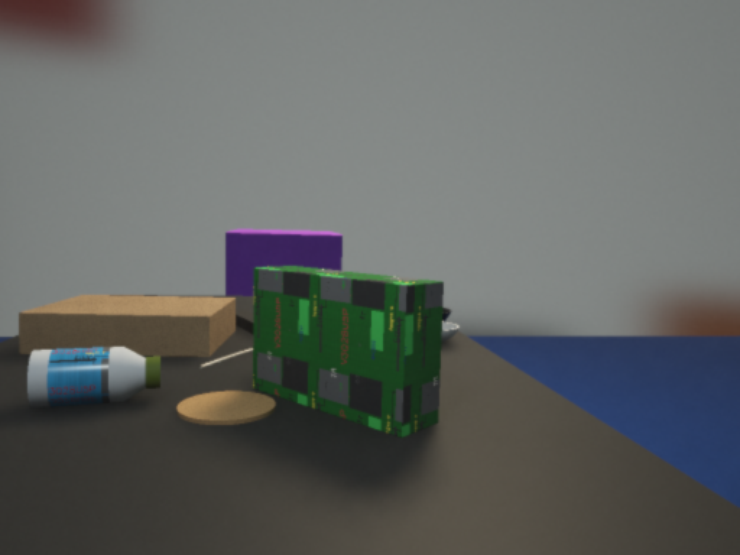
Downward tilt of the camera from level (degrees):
5
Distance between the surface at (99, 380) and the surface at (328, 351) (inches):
8.0
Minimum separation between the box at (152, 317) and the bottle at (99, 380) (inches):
6.2
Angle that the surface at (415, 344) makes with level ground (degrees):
90
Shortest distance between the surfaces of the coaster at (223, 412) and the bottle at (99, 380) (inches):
1.1
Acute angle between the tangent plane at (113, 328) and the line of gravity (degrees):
0
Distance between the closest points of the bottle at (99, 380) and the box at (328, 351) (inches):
3.5
